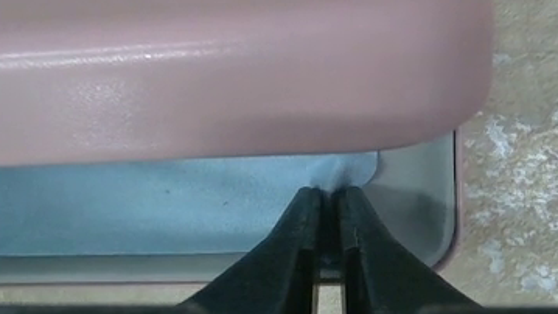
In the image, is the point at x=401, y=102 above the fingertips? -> Yes.
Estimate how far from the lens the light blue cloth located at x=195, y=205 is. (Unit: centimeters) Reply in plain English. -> The distance between the lens and the light blue cloth is 15.8 centimeters.
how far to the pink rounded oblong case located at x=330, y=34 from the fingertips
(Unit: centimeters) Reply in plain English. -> The distance separating the pink rounded oblong case from the fingertips is 6.9 centimeters.
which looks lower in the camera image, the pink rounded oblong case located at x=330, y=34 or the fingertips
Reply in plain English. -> The fingertips are lower in the camera image.
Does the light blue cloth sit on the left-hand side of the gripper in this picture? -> Yes
